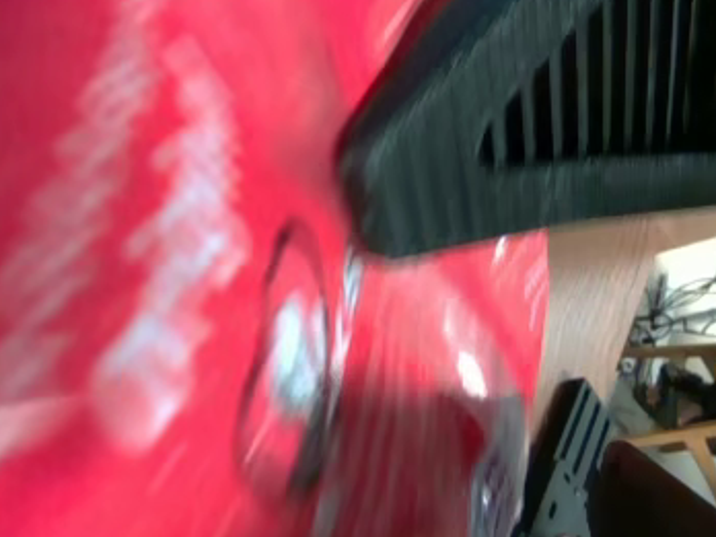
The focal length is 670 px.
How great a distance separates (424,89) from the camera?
7.1cm

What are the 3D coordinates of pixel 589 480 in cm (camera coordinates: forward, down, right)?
(60.6, 19.3, 21.1)

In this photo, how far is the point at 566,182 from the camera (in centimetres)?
8.9

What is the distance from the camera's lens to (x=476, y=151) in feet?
0.258

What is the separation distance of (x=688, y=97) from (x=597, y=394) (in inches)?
25.03

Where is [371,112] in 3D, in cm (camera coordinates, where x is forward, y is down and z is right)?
(7.2, -1.7, 0.2)

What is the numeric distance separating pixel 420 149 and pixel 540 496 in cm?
53.7

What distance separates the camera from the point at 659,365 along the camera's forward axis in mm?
2465

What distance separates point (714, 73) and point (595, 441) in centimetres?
59.3

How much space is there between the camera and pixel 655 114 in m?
0.096

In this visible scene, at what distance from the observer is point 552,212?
0.295 ft

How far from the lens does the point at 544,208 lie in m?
0.089

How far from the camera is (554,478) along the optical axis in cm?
56.8

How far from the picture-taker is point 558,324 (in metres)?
0.668

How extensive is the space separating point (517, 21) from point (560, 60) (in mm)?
10

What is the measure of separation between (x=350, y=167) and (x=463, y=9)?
0.022 metres

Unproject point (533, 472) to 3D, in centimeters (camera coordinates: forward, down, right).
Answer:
(57.5, 17.5, 15.2)

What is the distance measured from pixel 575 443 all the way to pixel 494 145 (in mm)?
582
